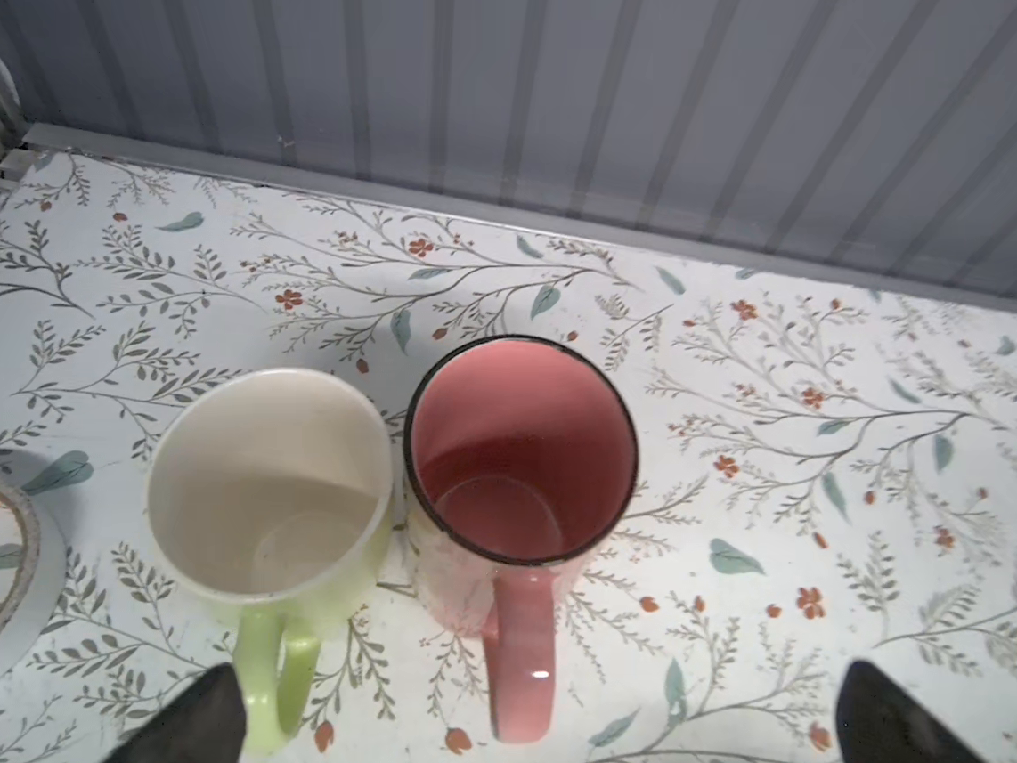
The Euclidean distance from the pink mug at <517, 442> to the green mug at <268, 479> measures 4.6 inches.
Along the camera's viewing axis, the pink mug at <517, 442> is 11.8 inches out.
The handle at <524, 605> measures 0.8 inches across.
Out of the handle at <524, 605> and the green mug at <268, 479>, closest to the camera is the handle.
